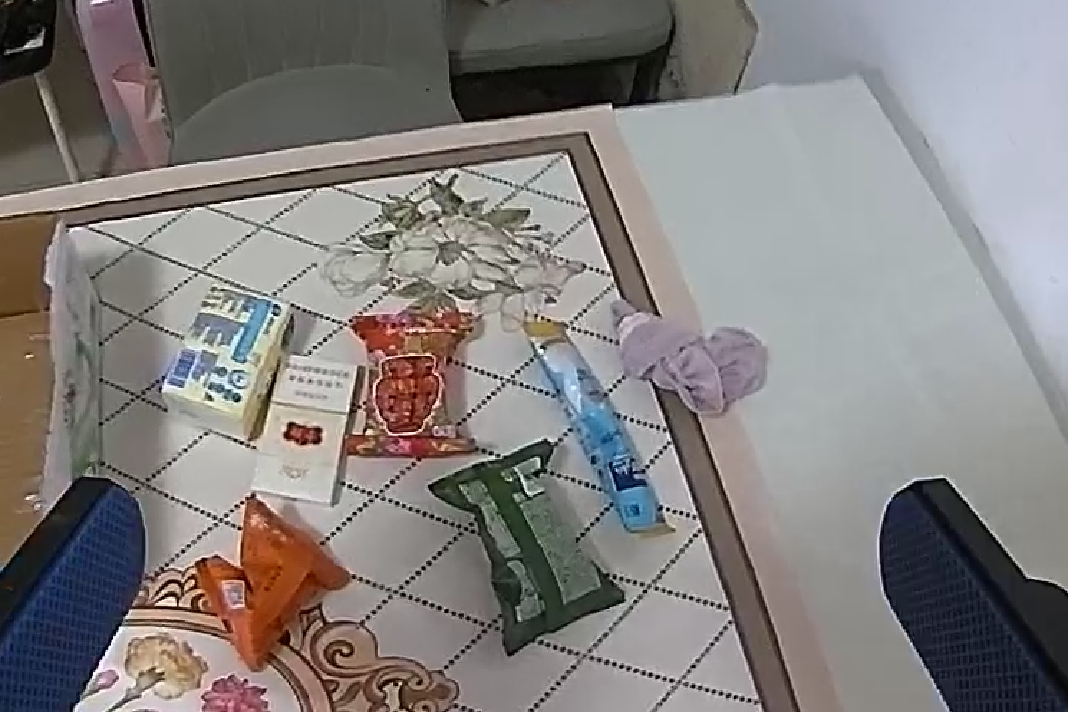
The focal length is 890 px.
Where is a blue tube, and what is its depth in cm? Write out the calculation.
Pixel: (599, 435)
Opposite edges: (551, 336), (650, 530)
Size in pixels = sqrt((650 - 551)**2 + (530 - 336)**2) = 218 px
Actual size ~ 14.9 cm
Distance = focal length * actual size / size in pixels = 890 * 14.9 / 218 = 60.8 cm
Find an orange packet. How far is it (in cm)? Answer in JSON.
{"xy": [269, 574], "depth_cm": 46.9}
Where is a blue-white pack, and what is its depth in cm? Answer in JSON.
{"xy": [228, 359], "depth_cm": 55.9}
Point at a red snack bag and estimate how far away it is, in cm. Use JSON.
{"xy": [415, 385], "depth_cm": 57.9}
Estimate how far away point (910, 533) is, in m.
0.103
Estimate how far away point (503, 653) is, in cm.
49.6
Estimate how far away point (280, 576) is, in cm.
47.0
